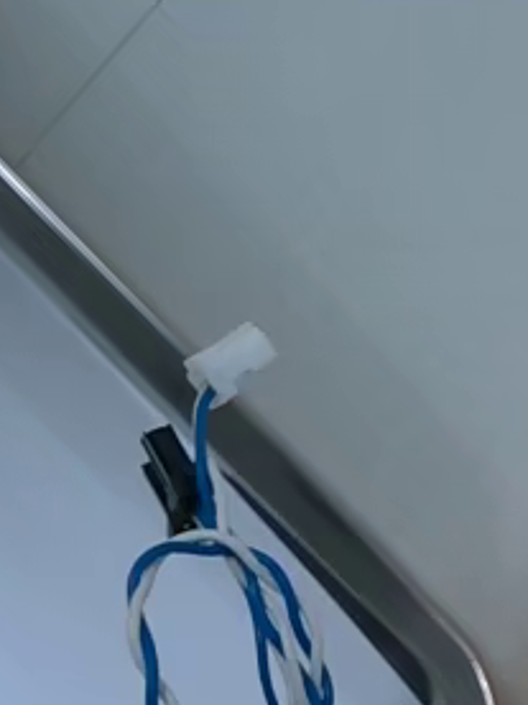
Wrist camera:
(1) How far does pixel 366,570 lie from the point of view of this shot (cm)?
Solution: Approx. 24.6 centimetres.
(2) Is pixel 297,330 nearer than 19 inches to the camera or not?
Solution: Yes.
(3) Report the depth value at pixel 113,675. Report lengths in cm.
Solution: Approx. 26.7 centimetres.
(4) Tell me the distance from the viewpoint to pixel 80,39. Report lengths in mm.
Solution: Approx. 259 millimetres.
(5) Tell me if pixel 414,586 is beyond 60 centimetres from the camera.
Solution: No.
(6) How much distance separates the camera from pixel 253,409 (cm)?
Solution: Approx. 25.9 centimetres.
